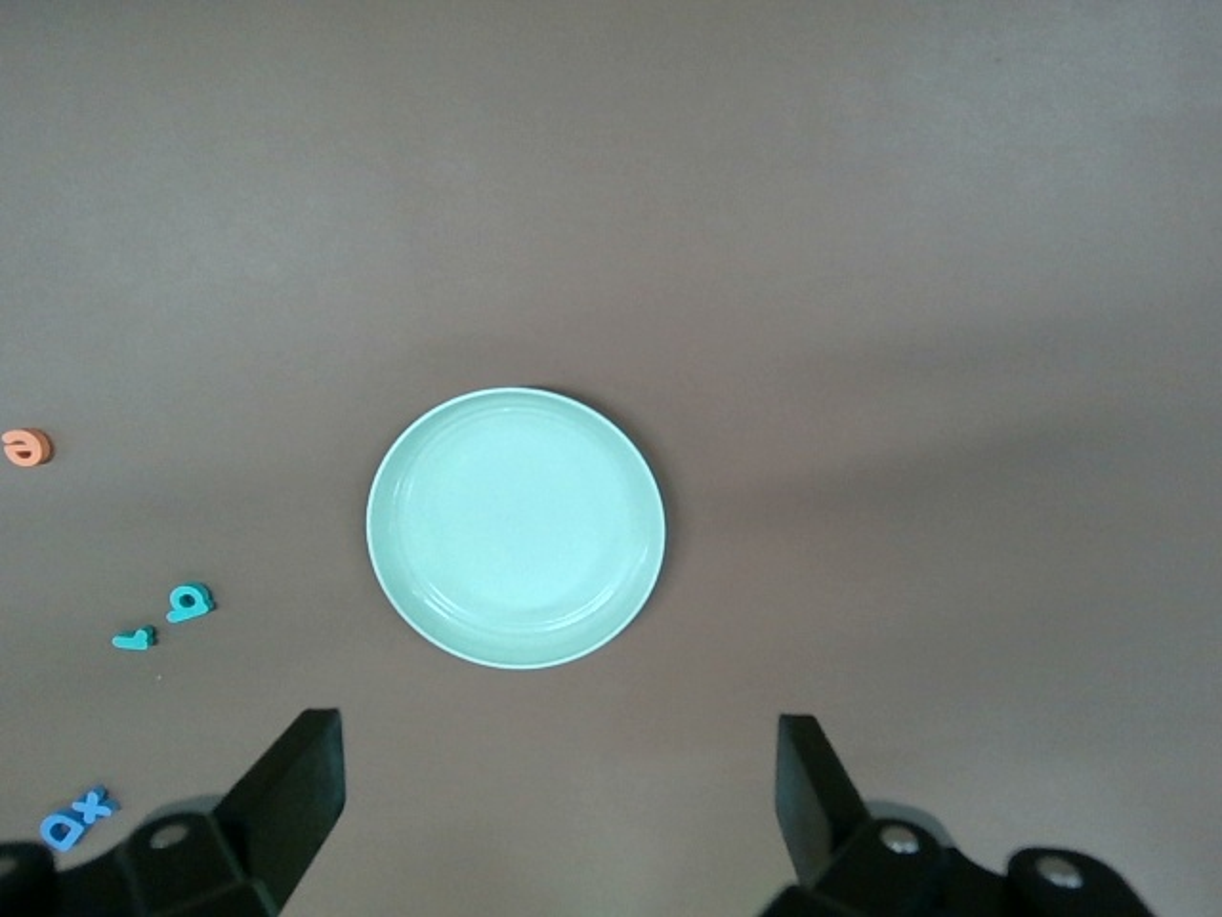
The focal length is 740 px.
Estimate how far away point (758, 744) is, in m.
0.560
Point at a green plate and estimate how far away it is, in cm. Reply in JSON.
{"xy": [518, 530], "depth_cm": 51.4}
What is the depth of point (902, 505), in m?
0.511
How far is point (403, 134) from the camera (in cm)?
45.0
